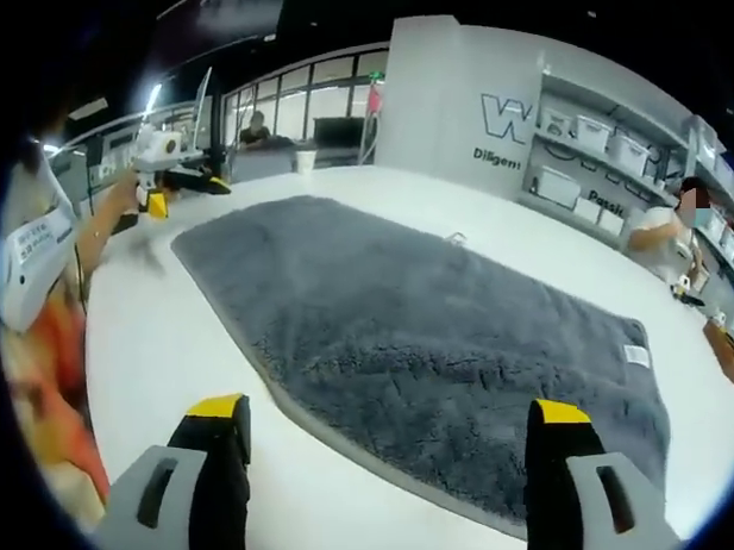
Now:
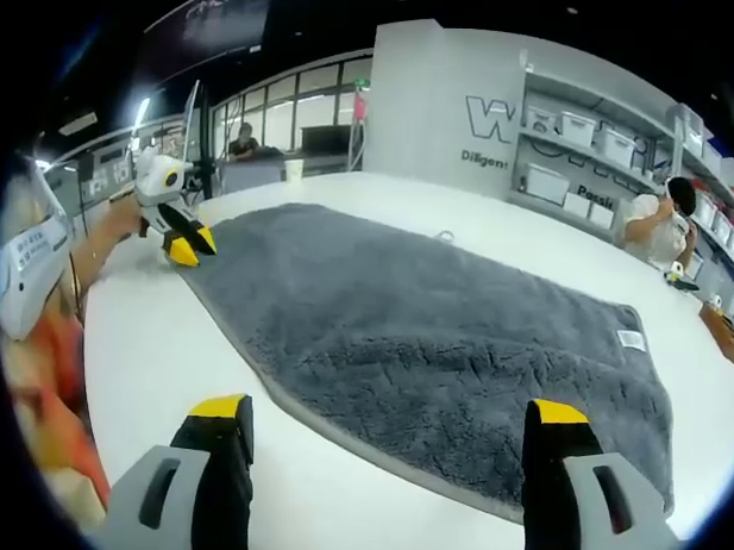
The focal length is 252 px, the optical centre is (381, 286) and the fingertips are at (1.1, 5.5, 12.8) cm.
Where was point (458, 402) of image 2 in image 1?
[466, 416]
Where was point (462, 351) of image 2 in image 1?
[472, 364]
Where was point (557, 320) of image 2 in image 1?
[566, 333]
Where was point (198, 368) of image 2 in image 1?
[201, 368]
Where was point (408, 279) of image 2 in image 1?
[420, 283]
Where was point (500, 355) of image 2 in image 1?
[510, 369]
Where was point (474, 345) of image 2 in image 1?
[485, 358]
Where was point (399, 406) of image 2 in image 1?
[407, 418]
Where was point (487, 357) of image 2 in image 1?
[497, 371]
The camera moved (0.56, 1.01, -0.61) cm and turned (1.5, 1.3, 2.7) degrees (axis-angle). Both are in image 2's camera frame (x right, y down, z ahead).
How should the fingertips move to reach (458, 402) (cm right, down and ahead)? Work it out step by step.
Same point in image 1: (466, 416)
Lens distortion: too large to triangulate
Estimated depth ≈ 14.8 cm
Right of the camera ≈ 5.1 cm
Down from the camera ≈ 7.7 cm
From the fingertips = (right, down, depth) - fingertips = (5.1, 7.7, 14.8) - (1.1, 5.5, 12.8) = (4.0, 2.2, 2.0) cm
Between the fingers? no
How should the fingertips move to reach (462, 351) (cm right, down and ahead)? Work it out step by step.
Same point in image 1: (472, 364)
Lens distortion: too large to triangulate
Estimated depth ≈ 17.8 cm
Right of the camera ≈ 6.1 cm
Down from the camera ≈ 4.9 cm
From the fingertips = (right, down, depth) - fingertips = (6.1, 4.9, 17.8) - (1.1, 5.5, 12.8) = (5.0, -0.6, 5.0) cm
Between the fingers? no
